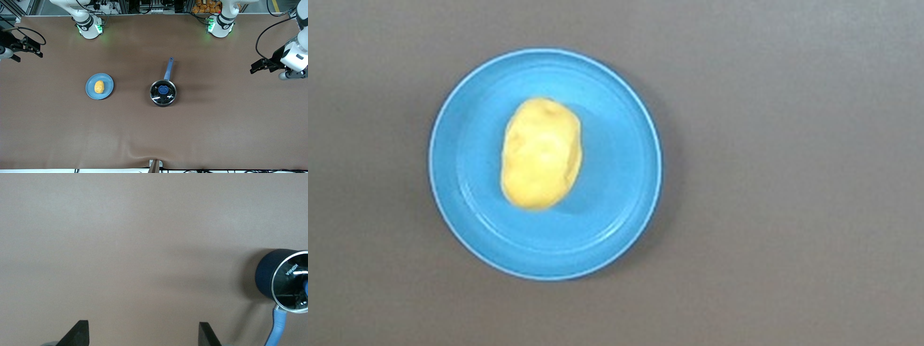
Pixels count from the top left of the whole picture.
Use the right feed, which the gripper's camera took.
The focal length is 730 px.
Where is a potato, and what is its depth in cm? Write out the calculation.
Location: (539, 153)
Opposite edges: (540, 98), (540, 209)
Span in the image = 209 - 98 = 111 px
Physical span: about 9.0 cm
Depth = focal length * physical span / span in the image = 730 * 9.0 / 111 = 59.2 cm
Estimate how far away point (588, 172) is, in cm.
62.9
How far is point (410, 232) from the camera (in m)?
0.652
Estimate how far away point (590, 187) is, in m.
0.630
